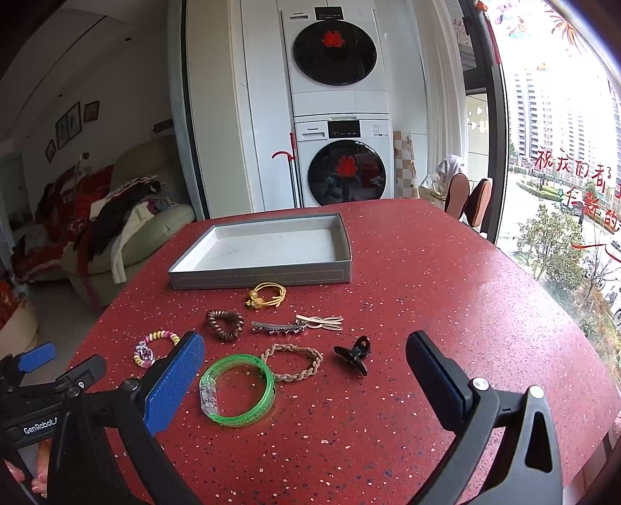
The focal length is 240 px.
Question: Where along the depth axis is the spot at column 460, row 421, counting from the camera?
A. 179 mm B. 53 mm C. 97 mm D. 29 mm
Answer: B

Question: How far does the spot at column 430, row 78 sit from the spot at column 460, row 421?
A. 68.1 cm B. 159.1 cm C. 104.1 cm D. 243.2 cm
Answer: B

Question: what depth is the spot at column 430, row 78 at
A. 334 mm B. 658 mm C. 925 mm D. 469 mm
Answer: C

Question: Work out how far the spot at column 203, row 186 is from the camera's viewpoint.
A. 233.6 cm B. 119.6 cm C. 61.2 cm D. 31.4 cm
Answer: B

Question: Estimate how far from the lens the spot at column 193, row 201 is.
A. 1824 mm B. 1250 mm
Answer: B

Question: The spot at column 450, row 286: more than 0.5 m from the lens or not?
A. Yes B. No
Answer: B

